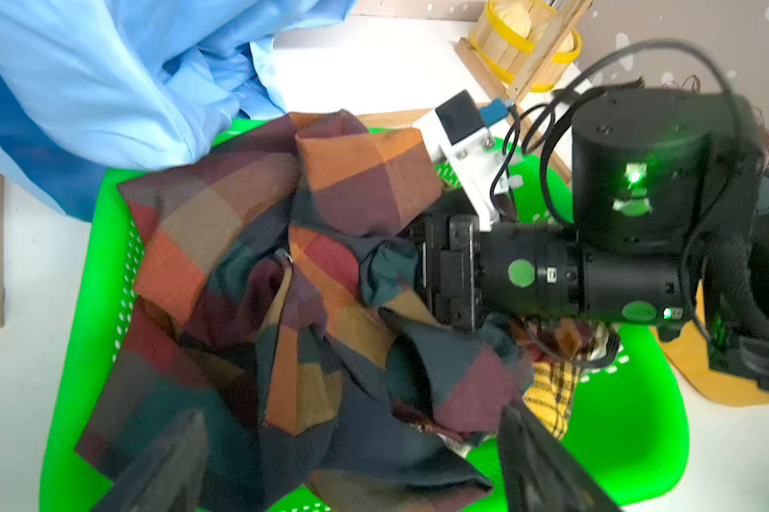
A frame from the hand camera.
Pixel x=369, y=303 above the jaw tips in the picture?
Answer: Yes.
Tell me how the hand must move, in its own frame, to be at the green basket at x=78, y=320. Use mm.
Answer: 137 millimeters to the left / 55 millimeters down / 93 millimeters forward.
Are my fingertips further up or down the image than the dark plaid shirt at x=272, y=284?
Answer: Down.
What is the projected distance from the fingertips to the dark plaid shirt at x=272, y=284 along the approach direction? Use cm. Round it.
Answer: 12 centimeters.
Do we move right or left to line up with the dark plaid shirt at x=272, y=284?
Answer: Left.
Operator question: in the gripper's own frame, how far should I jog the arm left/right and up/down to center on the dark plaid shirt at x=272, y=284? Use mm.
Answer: 42 millimeters to the left / 56 millimeters down.
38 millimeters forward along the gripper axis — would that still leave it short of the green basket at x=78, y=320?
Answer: Yes.
